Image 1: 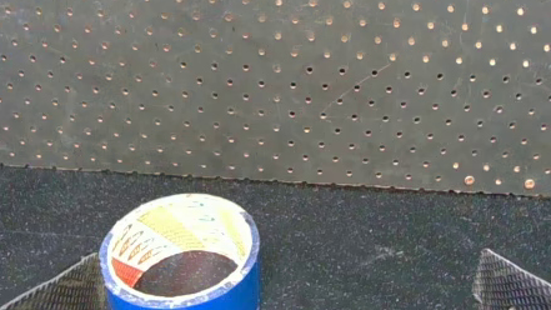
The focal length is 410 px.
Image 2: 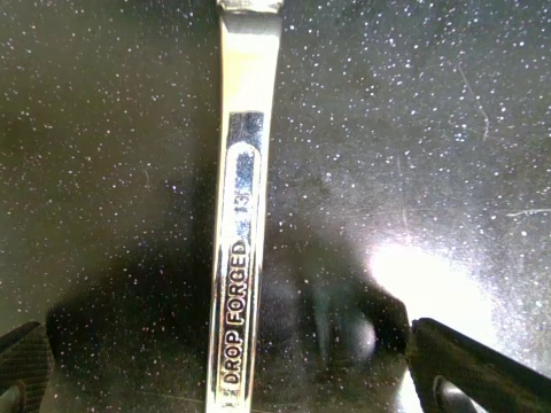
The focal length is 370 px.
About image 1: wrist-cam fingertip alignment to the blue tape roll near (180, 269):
Left 79 mm and down 145 mm
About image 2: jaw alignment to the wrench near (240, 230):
Right 4 mm and up 27 mm
